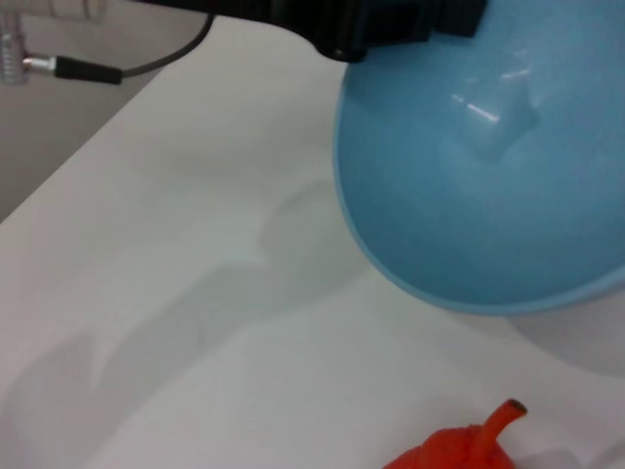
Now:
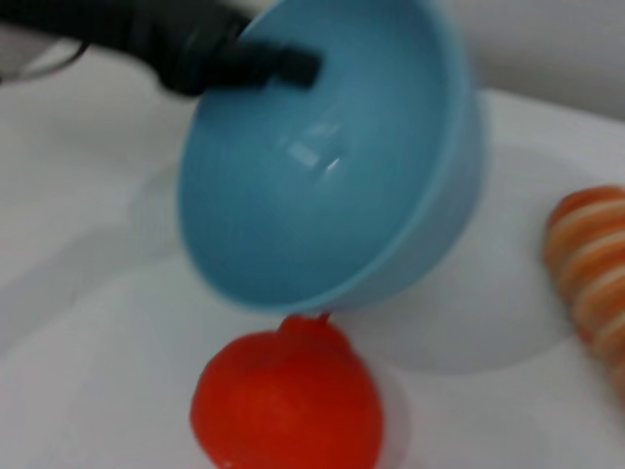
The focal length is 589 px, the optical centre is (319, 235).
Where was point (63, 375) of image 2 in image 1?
[194, 439]
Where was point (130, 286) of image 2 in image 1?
[258, 331]
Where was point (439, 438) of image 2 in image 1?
out of view
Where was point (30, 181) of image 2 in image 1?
[144, 224]
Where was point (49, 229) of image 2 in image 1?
[166, 273]
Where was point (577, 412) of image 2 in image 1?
out of view
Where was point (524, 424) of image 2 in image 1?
out of view
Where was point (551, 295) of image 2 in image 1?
out of view
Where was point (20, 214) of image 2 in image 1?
[135, 260]
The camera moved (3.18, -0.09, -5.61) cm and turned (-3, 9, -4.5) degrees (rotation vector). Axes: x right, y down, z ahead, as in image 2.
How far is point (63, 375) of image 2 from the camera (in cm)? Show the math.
In image 1: (194, 439)
Lens distortion: small
With the camera's turn undone = (194, 439) rotated by (3, -9, 4.5) degrees = (81, 400)
Disparity in y = 400 − 375 = 25 px
Pixels from centre = 400 − 235 = 165 px
Depth = (focal length × move down − pixels from centre × move ahead) ÷ disparity = (589 × (-0.09) − 165 × (-5.61)) ÷ 25 = (-53.01 − (-925.65)) ÷ 25 = 872.64 ÷ 25 = 34.9 cm
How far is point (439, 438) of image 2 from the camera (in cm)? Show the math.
In image 1: out of view, so can't triangulate
Estimated depth ≈ 26.5 cm
